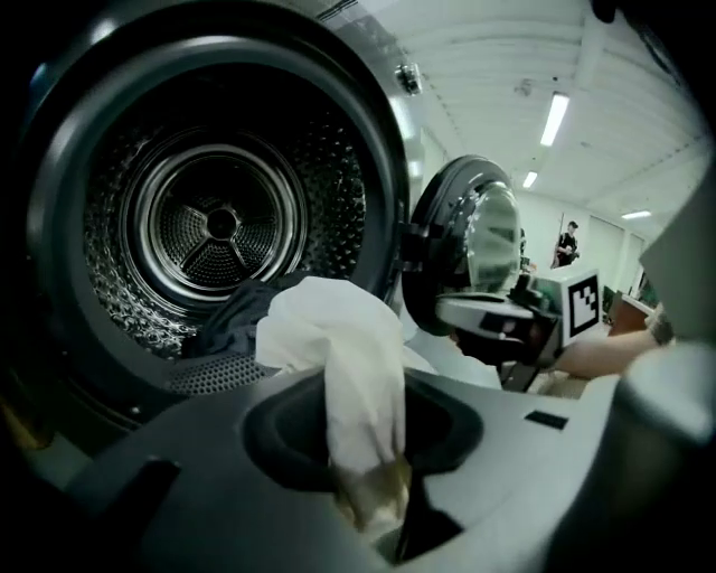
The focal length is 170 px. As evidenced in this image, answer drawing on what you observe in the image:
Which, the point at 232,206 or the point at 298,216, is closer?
the point at 232,206

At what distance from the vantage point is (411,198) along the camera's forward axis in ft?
0.918

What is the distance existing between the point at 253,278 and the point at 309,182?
385 mm

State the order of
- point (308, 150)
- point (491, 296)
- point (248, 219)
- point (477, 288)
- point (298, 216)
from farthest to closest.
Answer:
point (298, 216) → point (248, 219) → point (308, 150) → point (477, 288) → point (491, 296)

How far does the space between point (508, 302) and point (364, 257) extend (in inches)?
9.86

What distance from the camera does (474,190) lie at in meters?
0.261

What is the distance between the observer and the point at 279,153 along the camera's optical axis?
1.444 feet

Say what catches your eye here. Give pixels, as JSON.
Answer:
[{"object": "white cloth", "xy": [335, 336]}]

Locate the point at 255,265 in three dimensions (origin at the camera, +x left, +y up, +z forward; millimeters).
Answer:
(366, 69, 546)

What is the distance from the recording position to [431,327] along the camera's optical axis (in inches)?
15.59

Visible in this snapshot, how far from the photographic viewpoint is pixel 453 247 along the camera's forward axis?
27.9 cm

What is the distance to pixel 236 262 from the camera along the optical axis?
0.492 metres

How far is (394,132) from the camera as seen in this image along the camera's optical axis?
0.193 m

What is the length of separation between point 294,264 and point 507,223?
0.687 metres

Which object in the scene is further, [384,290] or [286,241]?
[286,241]

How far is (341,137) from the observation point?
316 millimetres

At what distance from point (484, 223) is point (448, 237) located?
10.0 cm

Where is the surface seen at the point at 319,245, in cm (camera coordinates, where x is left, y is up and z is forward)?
(13.9, 14.1, 58.6)
